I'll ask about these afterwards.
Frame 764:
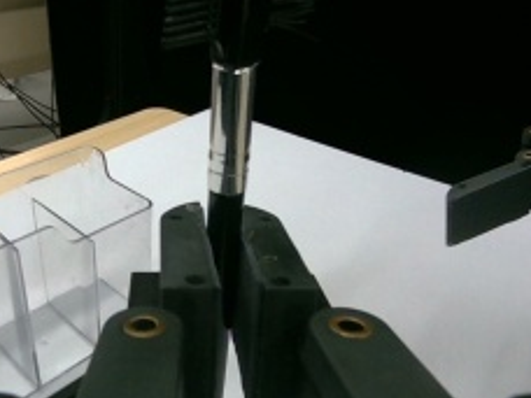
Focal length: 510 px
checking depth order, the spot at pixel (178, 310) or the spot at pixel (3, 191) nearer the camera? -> the spot at pixel (178, 310)
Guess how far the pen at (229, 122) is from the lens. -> ~8.8 cm
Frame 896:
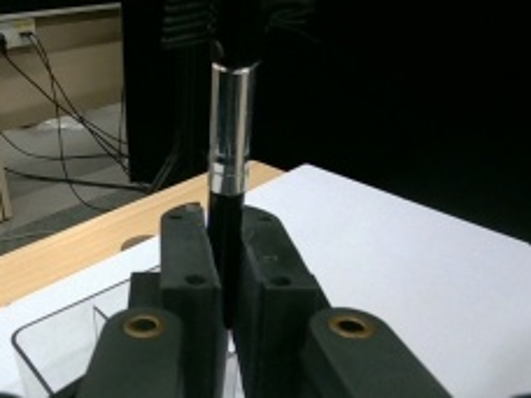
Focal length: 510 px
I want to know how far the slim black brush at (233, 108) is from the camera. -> ~8.7 cm
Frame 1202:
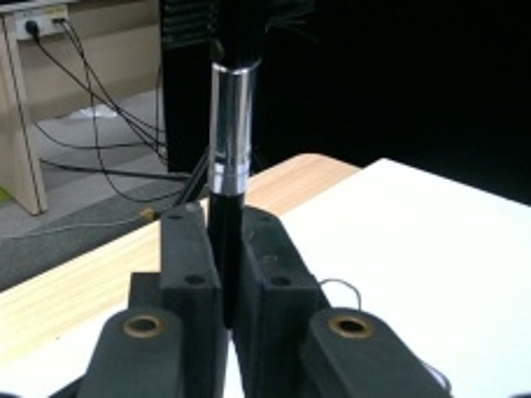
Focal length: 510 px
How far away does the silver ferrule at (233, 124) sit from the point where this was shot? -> ~8.8 cm
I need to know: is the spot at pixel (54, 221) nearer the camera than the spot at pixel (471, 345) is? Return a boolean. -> false
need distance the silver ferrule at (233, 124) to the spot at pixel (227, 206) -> ~1.6 cm
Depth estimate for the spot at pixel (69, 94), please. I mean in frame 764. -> ~151.4 cm
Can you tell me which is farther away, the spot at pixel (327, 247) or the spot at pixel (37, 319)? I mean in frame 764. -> the spot at pixel (327, 247)
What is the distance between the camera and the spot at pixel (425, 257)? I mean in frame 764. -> ~42.3 cm
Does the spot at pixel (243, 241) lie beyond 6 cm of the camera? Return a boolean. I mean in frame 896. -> true
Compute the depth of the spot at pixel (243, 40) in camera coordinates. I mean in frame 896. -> ~8.1 cm
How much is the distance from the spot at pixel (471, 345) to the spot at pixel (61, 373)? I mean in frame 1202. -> ~26.2 cm
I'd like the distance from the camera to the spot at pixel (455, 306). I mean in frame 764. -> ~37.5 cm
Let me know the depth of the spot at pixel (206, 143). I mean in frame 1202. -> ~157.4 cm
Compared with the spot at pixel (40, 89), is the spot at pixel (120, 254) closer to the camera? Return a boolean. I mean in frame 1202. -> true
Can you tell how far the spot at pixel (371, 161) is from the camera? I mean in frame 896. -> ~114.9 cm
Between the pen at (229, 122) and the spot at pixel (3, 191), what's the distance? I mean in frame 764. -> ~21.9 cm
